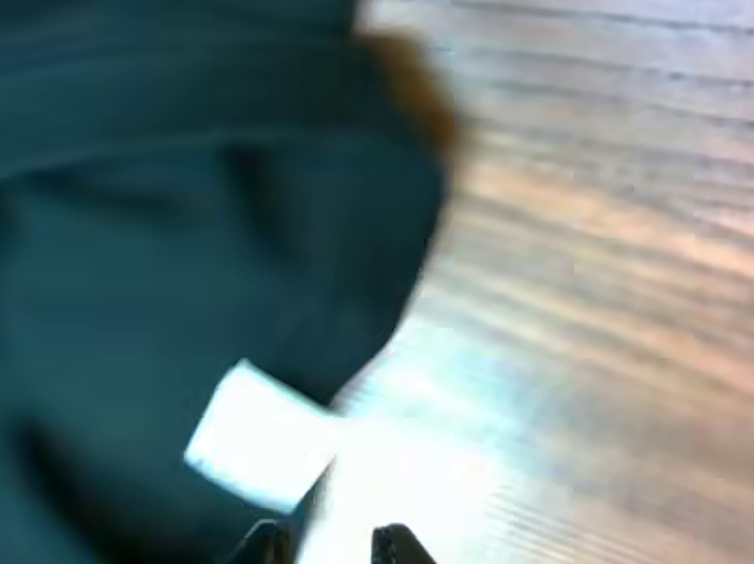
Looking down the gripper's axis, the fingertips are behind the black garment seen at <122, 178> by 3.7 in.
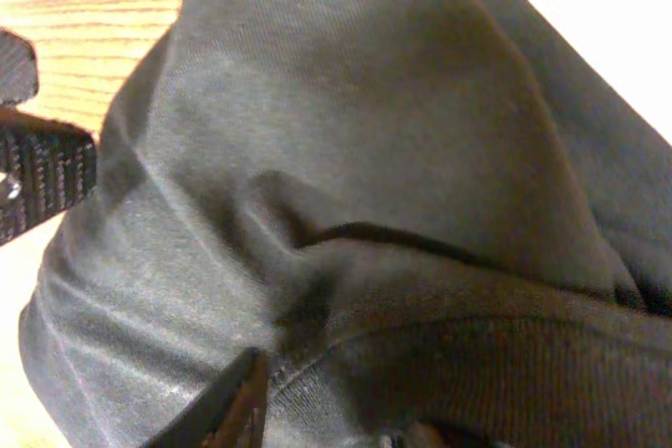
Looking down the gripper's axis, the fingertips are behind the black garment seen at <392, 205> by 0.9 in.
